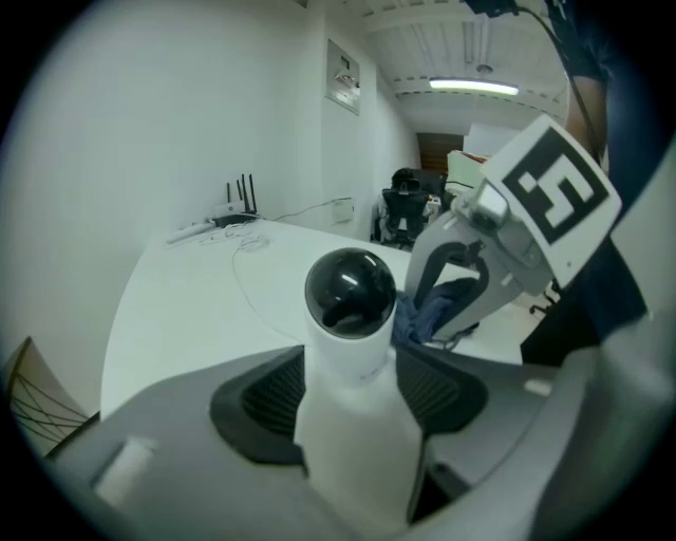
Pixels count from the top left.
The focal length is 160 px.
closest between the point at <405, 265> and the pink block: Can't see any pink block.
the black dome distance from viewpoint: 7.4cm.
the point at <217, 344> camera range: 15.1cm.
